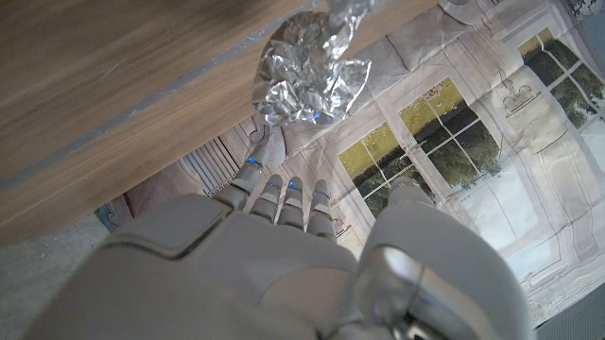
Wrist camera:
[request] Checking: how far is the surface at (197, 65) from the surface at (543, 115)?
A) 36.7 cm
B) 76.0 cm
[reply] B) 76.0 cm
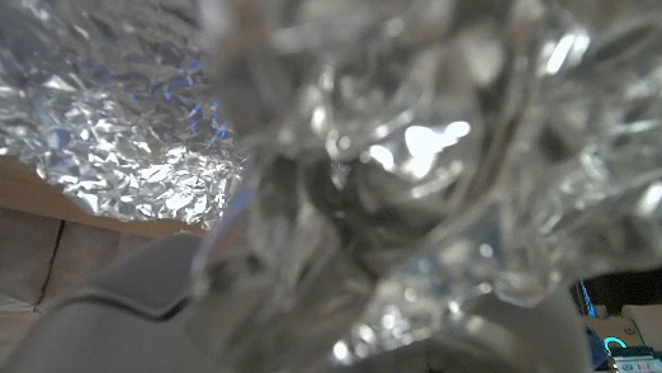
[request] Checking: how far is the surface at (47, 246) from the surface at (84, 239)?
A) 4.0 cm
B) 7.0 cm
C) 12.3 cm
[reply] A) 4.0 cm
